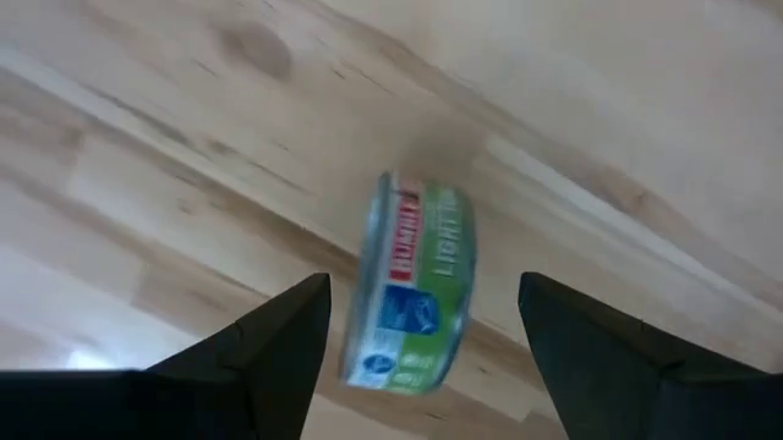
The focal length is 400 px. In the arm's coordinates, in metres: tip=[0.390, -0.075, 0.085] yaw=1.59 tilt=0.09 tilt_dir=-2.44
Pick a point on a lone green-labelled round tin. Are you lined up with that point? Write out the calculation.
Lone green-labelled round tin: pixel (414, 290)
Going straight down, the gripper lands at: (429, 268)
Gap right in the image ≈ -0.004 m
Gap up in the image ≈ -0.007 m
Image right, in the arm's axes = (cos(yaw), sin(yaw)) = (cos(1.59), sin(1.59)) = (-0.019, 1.000)
Image up, in the arm's axes = (-sin(yaw), cos(yaw)) = (-1.000, -0.019)
Move = gap right · image right + gap up · image up = -0.004 · (-0.019, 1.000) + (-0.007) · (-1.000, -0.019) = (0.007, -0.004) m
New position = tip + move = (0.390, -0.075) + (0.007, -0.004) = (0.397, -0.079) m
Length of the move = √(0.007² + (-0.004)²) = 0.008 m
Lined up (within 0.02 m)? 0.008 < 0.02, so yes
